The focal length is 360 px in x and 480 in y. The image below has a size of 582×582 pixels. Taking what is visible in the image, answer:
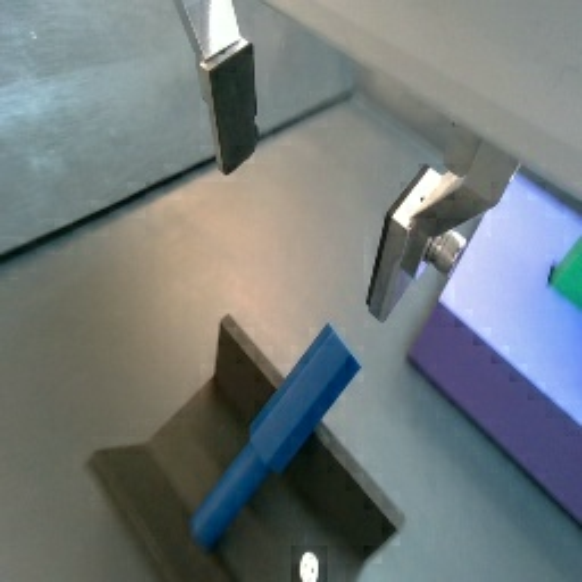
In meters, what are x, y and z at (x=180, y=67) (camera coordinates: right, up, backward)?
(-0.100, 0.162, -0.341)

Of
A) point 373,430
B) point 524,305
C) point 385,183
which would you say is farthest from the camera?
point 385,183

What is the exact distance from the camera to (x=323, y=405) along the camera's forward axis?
0.533 feet

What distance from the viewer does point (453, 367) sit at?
258mm

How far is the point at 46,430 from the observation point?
0.639 ft

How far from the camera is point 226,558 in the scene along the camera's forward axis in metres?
0.177

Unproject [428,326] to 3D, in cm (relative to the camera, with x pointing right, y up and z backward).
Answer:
(10.6, -2.0, -26.0)

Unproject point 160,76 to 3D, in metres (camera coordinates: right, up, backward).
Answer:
(-0.115, 0.149, -0.325)

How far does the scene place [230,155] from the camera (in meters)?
0.171

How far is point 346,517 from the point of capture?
18.4 cm

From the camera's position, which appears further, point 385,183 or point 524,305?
point 385,183

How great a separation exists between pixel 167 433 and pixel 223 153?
122 millimetres

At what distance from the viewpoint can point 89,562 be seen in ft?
0.553

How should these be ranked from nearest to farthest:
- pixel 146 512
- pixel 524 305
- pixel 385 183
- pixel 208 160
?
pixel 146 512, pixel 524 305, pixel 208 160, pixel 385 183

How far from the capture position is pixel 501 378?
0.780ft

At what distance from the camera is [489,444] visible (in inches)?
10.21

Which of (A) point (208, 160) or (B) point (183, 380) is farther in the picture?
(A) point (208, 160)

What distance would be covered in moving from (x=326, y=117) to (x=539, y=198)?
264 mm

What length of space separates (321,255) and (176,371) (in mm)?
156

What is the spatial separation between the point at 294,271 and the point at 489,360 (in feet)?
0.511

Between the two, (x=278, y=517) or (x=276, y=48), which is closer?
(x=278, y=517)

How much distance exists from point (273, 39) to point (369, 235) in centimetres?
22.1

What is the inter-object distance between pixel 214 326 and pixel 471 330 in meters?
0.179
